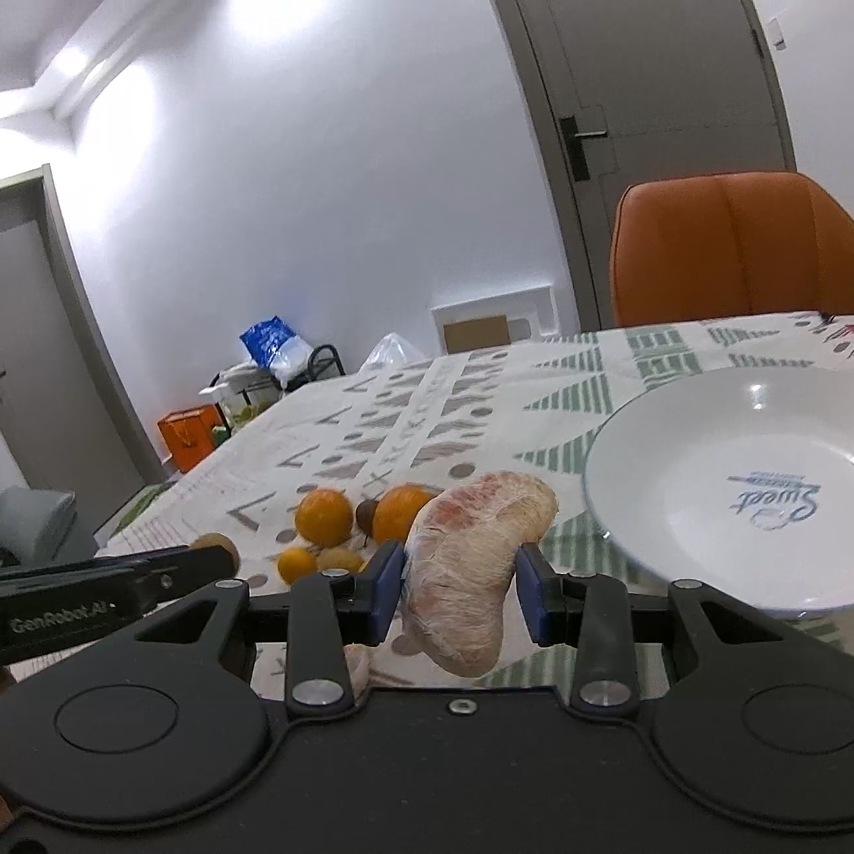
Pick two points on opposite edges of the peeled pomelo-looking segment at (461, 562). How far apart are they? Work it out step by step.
Real size ≈ 3.0 cm
Endpoints: (407, 540), (510, 582)
Size in pixels = √((510 - 407)² + (582 - 540)²) = 111 px
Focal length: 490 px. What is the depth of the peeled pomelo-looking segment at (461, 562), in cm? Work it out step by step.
Distance from the camera = focal length × real size / size in pixels = 490 × 3.0 / 111 = 13.2 cm
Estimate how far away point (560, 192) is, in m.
1.525
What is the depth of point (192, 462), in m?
2.434
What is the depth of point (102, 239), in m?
2.056
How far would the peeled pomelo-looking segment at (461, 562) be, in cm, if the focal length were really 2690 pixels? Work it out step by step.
Distance from the camera = focal length × real size / size in pixels = 2690 × 3.0 / 111 = 72.7 cm
